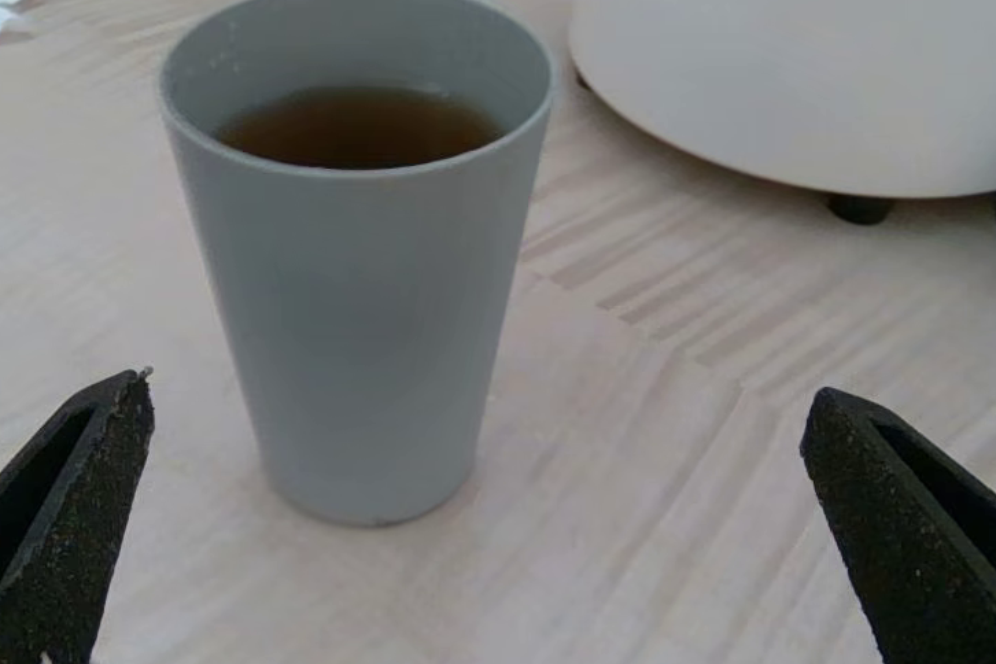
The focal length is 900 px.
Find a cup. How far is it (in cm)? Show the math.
Pixel: (357, 250)
Opposite edges: (190, 213), (510, 283)
Size in the image = √((510 - 190)² + (283 - 213)²) = 328 px
Actual size ≈ 7.0 cm
Depth = focal length × actual size / size in the image = 900 × 7.0 / 328 = 19.2 cm
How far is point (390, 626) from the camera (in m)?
0.22
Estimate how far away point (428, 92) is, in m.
0.21
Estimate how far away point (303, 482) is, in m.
0.23
